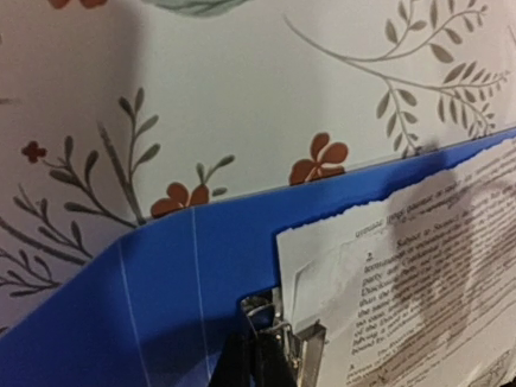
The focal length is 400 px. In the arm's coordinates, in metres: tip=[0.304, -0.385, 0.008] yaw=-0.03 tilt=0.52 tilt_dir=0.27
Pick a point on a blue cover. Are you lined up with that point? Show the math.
Blue cover: at (115, 354)
Where the gripper would land: (247, 344)
Error right in the picture ≈ -0.032 m
Error up in the picture ≈ 0.007 m (measured parallel to the ground, though from here the point appears below the landing spot)
Picture right, in the arm's axes = (cos(yaw), sin(yaw)) = (cos(-0.03), sin(-0.03)) = (1.000, -0.030)
Picture up, in the arm's axes = (-sin(yaw), cos(yaw)) = (0.030, 1.000)
Move = error right × picture right + error up × picture up = -0.032 × (1.000, -0.030) + 0.007 × (0.030, 1.000) = (-0.032, 0.008) m
Target = tip + move = (0.304, -0.385) + (-0.032, 0.008) = (0.272, -0.377) m
Distance to move = √((-0.032)² + 0.008²) = 0.033 m
Lined up (within 0.02 m)? 0.033 ≥ 0.02, so no
